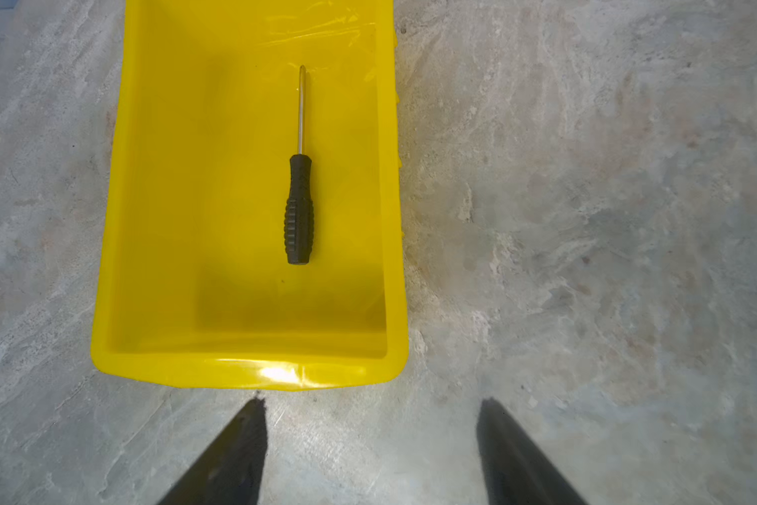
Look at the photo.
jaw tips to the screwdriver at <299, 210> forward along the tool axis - 154 millimetres
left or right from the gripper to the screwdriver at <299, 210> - left
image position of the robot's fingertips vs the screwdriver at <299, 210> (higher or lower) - lower
